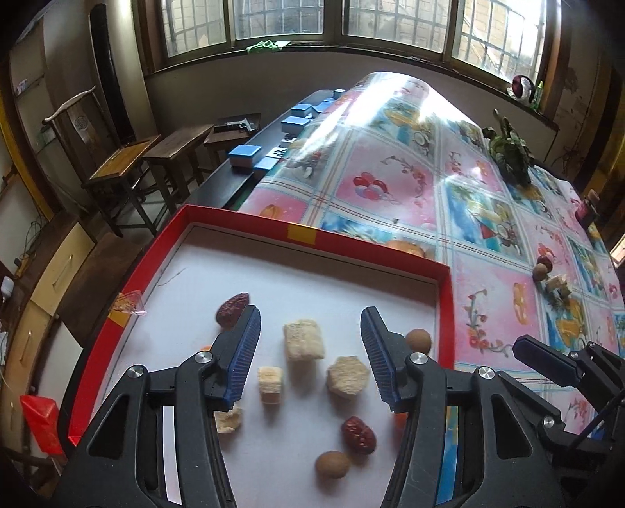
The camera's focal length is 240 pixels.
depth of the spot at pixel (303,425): 133 mm
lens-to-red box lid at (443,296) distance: 184 mm
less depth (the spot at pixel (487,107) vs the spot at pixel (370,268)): The spot at pixel (370,268)
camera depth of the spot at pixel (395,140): 316 mm
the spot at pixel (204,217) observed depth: 226 mm
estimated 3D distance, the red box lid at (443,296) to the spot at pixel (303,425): 153 mm
